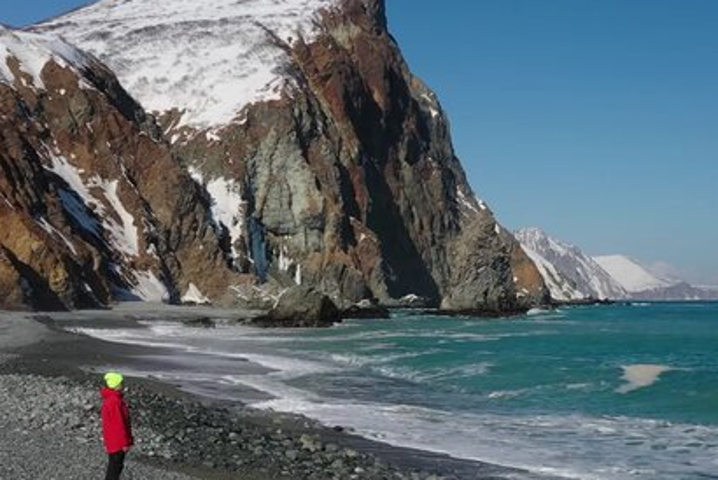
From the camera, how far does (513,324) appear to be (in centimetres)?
7859

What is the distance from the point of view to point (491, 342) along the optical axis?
174ft

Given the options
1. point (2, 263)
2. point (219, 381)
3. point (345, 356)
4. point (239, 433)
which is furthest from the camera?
point (2, 263)

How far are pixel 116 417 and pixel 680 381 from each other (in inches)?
1020

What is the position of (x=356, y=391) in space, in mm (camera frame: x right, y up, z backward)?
(-84, -4612, -28470)

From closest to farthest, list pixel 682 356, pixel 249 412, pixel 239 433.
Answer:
pixel 239 433
pixel 249 412
pixel 682 356

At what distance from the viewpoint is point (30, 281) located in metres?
61.8

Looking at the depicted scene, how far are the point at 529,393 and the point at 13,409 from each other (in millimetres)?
17520

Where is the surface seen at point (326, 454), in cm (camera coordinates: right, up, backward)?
(-58, -382, -1658)

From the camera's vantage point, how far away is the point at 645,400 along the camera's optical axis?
29152 mm

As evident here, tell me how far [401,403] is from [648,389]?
32.7 feet

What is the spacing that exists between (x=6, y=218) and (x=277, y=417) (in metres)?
48.7

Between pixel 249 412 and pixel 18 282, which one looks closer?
pixel 249 412

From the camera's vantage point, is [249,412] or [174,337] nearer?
[249,412]

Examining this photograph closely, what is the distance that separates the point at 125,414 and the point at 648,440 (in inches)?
525

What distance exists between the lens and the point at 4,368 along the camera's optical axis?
25.5 m

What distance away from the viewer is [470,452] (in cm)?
1836

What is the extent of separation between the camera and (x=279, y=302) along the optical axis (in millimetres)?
68870

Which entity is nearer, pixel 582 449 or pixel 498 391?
pixel 582 449

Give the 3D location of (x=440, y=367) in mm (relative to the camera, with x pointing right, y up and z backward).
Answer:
(3203, -5016, -37094)

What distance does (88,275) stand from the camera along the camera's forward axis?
70504 millimetres

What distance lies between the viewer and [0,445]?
13671 millimetres

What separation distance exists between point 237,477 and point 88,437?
109 inches
